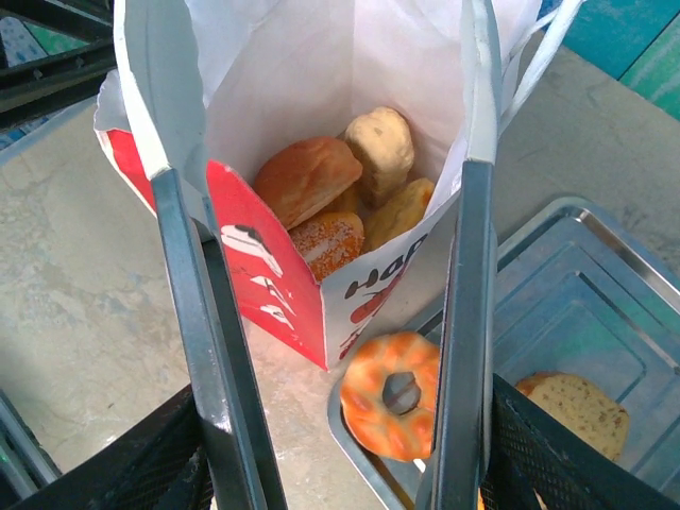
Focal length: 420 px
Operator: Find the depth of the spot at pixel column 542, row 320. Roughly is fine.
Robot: 397 millimeters.
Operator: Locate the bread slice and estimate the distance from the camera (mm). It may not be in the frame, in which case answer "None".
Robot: column 575, row 409, 346 millimeters
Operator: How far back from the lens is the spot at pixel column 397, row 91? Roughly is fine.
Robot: 326 millimeters.
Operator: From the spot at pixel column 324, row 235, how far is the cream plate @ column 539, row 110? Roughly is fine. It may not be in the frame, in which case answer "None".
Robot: None
